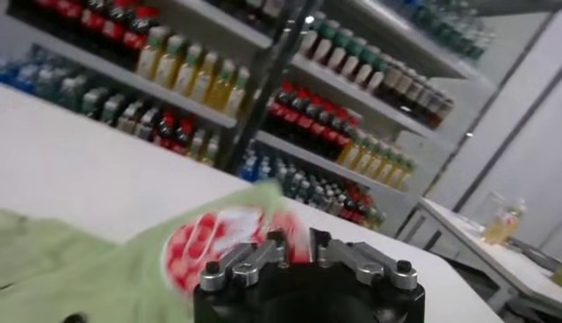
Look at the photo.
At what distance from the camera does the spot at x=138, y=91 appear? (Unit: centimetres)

Around 134.2 cm.

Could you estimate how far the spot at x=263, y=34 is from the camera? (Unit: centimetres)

Around 117.5 cm.

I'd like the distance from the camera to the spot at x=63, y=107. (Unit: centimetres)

Around 111.6 cm.

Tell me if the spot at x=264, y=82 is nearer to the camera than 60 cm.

No.

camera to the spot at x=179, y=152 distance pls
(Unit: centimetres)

Around 124.9 cm.

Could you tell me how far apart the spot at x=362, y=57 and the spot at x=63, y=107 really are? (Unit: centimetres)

Around 125.4 cm.

